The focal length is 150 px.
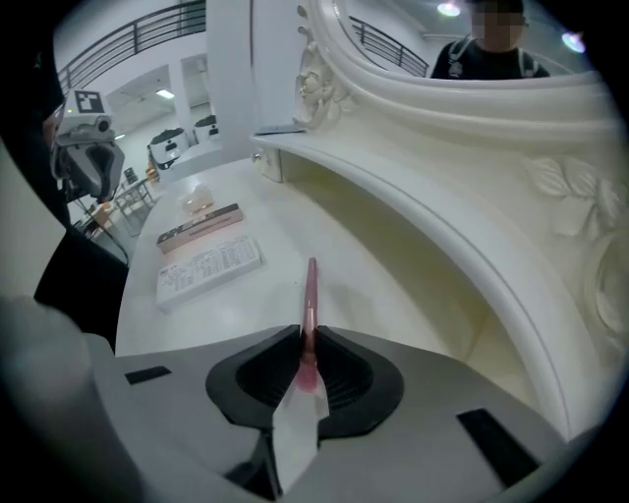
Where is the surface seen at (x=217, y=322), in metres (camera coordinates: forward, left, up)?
(0.109, 0.083, -0.061)

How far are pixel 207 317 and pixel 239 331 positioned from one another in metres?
0.035

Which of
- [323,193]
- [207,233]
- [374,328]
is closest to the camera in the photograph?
[374,328]

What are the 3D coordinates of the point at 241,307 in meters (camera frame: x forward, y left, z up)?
(0.120, 0.063, -0.050)

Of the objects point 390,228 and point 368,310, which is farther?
point 390,228

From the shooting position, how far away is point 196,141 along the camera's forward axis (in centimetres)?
147.2

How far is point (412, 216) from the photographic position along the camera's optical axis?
0.236ft

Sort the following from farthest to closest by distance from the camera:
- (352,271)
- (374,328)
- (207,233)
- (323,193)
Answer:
(323,193) → (207,233) → (352,271) → (374,328)

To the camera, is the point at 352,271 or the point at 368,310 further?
the point at 352,271

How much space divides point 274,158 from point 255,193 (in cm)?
7.7

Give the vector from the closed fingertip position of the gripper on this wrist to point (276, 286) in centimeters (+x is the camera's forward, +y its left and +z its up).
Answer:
(3.0, 2.7, 2.1)

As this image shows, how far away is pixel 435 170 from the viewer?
4.77 inches

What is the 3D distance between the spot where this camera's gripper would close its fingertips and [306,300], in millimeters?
20

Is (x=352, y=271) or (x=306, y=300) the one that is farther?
(x=352, y=271)

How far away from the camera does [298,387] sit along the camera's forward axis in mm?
96

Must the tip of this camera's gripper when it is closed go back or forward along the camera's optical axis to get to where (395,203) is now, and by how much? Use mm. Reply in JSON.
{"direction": "back", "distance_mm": 27}

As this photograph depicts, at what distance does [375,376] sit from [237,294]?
0.127 metres

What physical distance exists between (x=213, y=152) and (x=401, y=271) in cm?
112.3

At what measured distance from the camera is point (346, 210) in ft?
0.728

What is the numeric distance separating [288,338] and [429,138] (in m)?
0.230

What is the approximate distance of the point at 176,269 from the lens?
0.425 ft

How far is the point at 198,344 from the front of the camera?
0.094m

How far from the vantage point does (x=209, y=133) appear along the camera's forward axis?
54.21 inches

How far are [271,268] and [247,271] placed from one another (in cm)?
2.5

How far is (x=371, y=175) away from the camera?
3.68 inches

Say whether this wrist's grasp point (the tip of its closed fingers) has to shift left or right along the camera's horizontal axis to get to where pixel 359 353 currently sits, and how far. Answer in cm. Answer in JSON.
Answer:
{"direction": "right", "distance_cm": 3.0}

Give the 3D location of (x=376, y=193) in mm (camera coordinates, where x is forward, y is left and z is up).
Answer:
(90, -42, 39)
